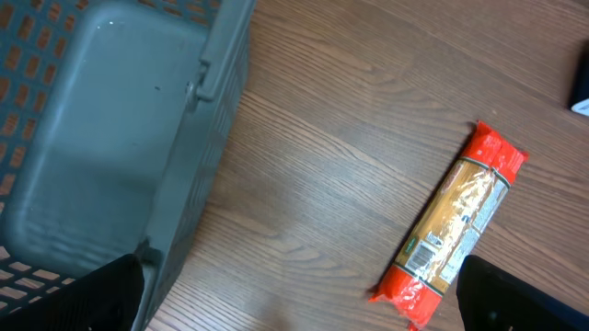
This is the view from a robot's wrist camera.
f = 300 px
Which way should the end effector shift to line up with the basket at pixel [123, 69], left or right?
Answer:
It's left for the basket at pixel [123, 69].
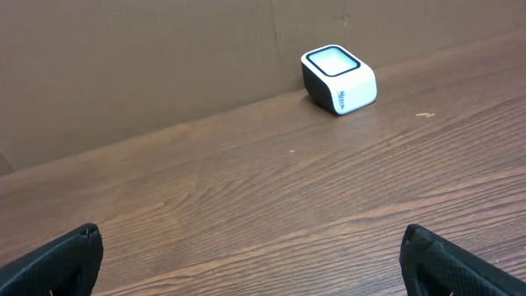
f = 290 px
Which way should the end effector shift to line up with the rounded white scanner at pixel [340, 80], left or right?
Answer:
It's right for the rounded white scanner at pixel [340, 80].
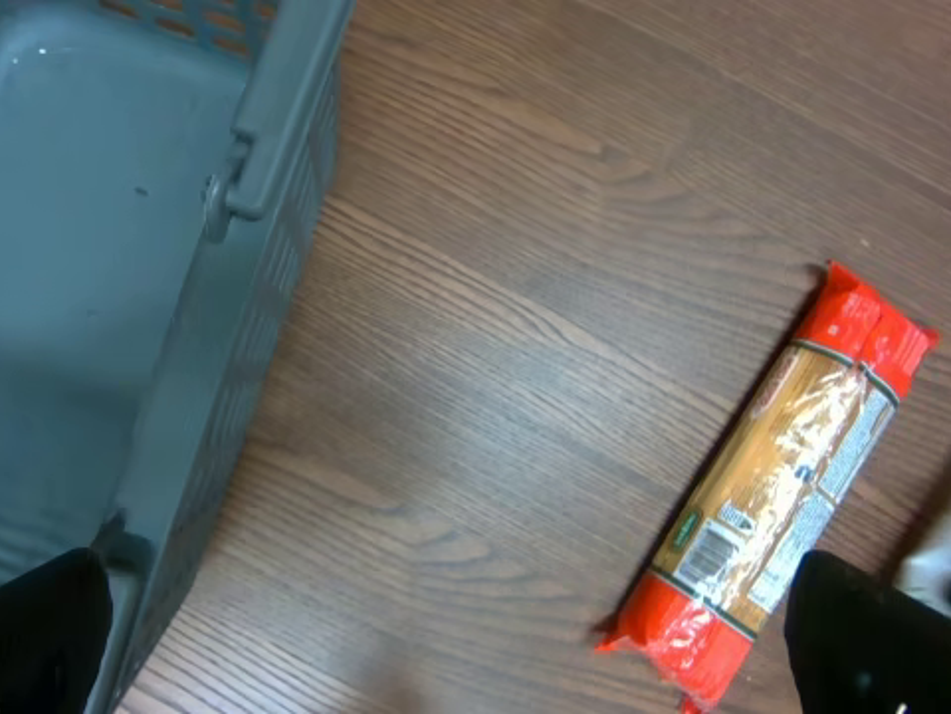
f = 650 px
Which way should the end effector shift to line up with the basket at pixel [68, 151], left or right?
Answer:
It's left for the basket at pixel [68, 151].
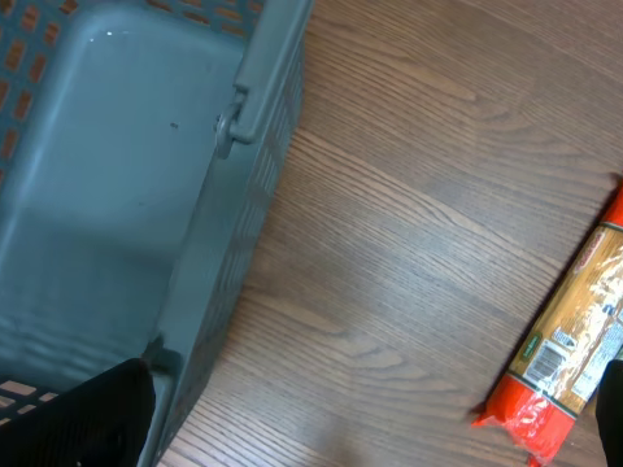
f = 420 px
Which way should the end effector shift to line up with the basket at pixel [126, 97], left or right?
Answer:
It's left for the basket at pixel [126, 97].
